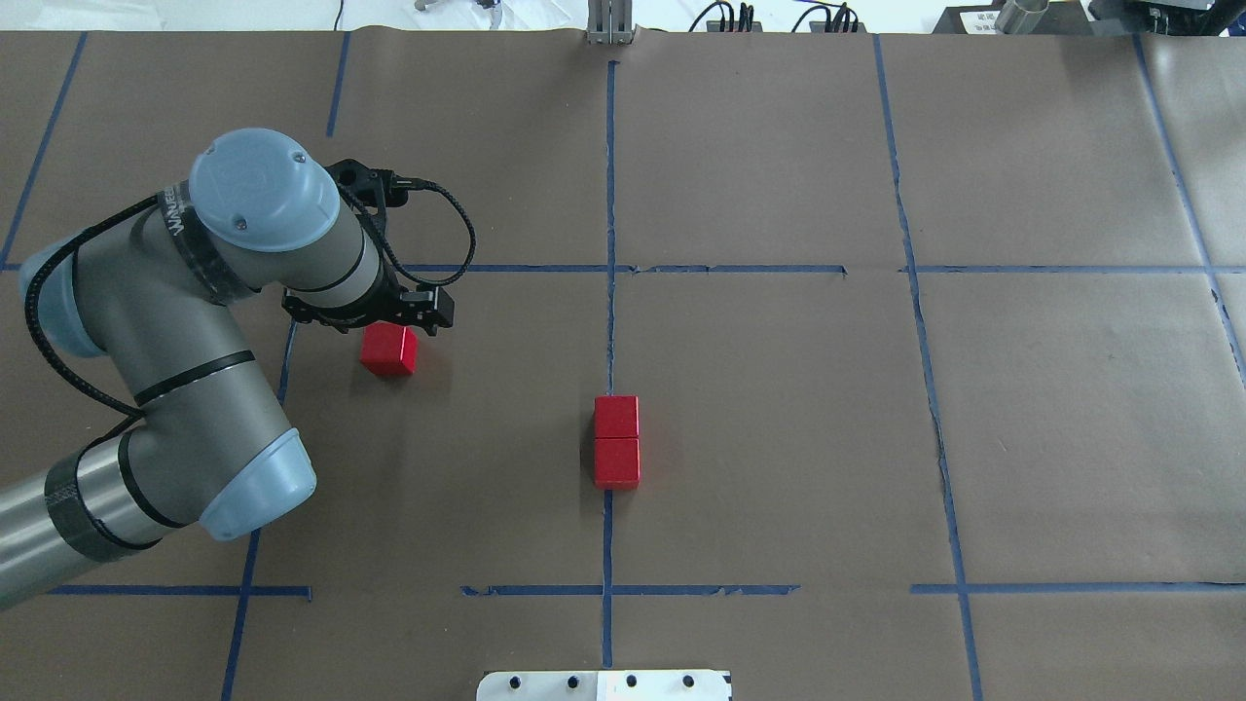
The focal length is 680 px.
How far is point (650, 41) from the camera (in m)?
1.03
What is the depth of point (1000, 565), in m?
0.77
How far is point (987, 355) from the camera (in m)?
0.86
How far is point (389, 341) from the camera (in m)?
0.80
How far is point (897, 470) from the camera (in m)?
0.81
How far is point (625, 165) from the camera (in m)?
0.95
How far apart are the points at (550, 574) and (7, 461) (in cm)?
65.2
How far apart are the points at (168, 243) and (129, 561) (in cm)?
53.0
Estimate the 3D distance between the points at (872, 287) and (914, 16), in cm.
61.6
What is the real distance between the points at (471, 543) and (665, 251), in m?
0.44
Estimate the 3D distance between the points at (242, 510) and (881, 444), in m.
0.67
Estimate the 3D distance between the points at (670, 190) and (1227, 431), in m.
0.75
